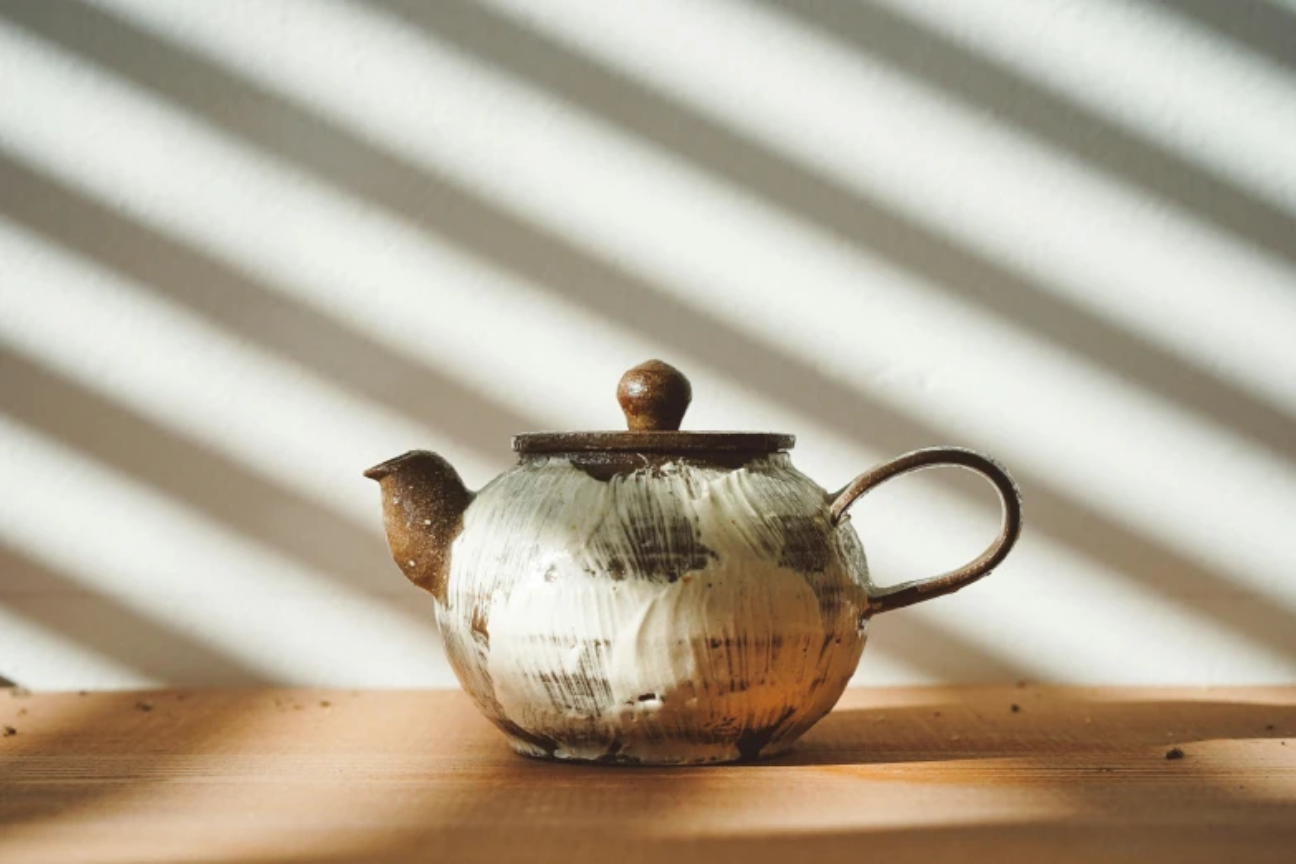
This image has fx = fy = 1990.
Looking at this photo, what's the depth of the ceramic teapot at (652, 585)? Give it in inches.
19.4 inches
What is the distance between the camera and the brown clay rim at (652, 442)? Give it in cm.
51.3 centimetres
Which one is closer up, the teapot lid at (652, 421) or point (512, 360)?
the teapot lid at (652, 421)
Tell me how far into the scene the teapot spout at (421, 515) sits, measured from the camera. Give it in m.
0.526 metres
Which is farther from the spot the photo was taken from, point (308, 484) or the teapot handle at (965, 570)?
point (308, 484)
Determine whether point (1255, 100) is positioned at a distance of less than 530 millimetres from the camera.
no
